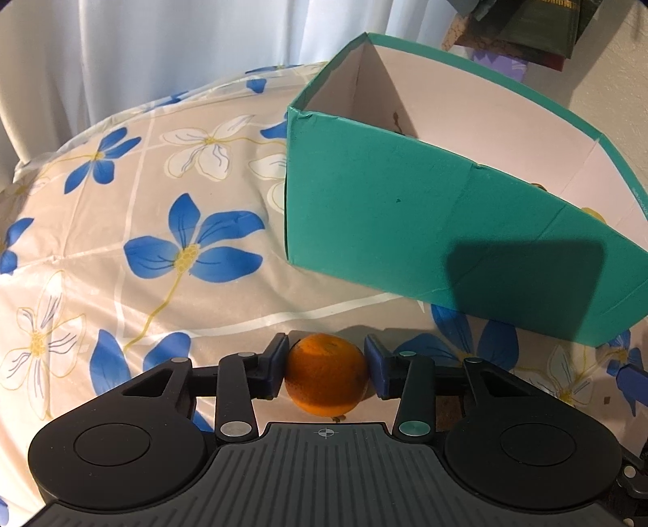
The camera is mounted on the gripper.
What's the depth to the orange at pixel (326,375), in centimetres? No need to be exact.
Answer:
12 centimetres
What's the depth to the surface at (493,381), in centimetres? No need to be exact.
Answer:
8 centimetres
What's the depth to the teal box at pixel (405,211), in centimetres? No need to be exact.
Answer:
13 centimetres
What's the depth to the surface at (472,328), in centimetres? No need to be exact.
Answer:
18 centimetres
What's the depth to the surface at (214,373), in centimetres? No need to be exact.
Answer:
9 centimetres
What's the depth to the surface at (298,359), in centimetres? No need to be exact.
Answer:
13 centimetres
